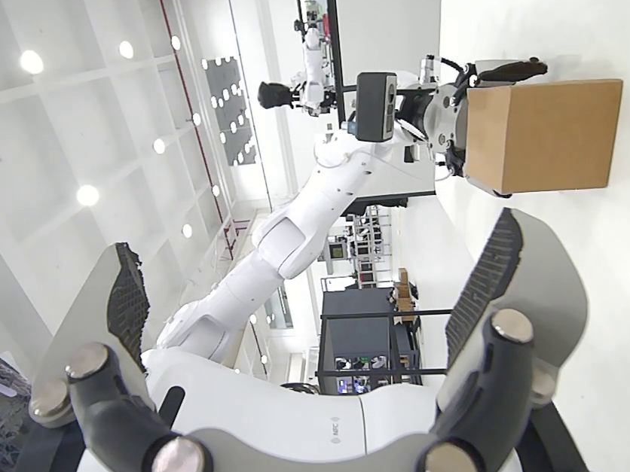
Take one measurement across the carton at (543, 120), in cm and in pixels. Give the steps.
Real size ~ 8.4 cm
Opposite edges: (541, 82), (547, 191)
Apparent size = sqrt((547 - 541)**2 + (191 - 82)**2) = 109 px
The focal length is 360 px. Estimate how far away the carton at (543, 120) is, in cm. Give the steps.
Distance = focal length * real size / apparent size = 360 * 8.4 / 109 = 27.7 cm
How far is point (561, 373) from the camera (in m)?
0.34
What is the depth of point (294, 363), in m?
6.74
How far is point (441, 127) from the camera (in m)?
0.39
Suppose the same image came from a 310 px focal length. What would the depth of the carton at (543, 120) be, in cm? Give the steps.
Distance = focal length * real size / apparent size = 310 * 8.4 / 109 = 23.9 cm
